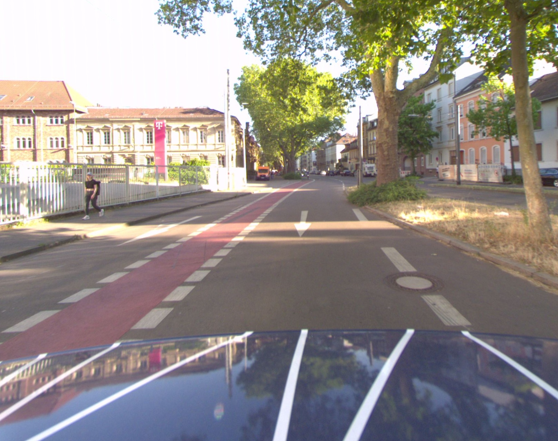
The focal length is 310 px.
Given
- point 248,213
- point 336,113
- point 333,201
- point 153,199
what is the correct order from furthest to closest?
point 336,113, point 153,199, point 333,201, point 248,213

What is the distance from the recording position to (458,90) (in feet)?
134

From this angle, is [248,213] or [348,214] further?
[248,213]

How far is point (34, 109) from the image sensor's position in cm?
4797

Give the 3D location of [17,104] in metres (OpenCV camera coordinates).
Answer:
(-39.07, -17.71, 48.49)

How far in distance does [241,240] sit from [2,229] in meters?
7.21

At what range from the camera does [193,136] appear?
49.4 m

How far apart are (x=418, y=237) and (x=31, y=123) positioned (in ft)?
197

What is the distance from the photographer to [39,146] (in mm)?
49288

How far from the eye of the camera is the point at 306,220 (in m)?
10.6

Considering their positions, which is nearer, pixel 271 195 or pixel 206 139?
pixel 271 195

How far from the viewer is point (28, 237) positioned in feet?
30.7

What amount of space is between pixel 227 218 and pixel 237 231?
2827 millimetres

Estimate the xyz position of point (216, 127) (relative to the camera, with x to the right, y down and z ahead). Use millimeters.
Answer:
(-9725, -14930, 49003)

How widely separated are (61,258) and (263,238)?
444 cm

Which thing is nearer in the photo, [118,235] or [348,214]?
[118,235]

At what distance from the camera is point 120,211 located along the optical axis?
14.6 m

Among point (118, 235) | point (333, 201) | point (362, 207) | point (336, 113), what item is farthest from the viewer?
point (336, 113)

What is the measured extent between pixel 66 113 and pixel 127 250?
52.8 meters

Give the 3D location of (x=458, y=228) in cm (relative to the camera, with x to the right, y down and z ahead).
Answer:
(419, 17, 705)

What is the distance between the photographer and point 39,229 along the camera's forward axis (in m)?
10.6

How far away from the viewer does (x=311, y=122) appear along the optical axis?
54.1m

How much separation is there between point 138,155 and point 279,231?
155 ft
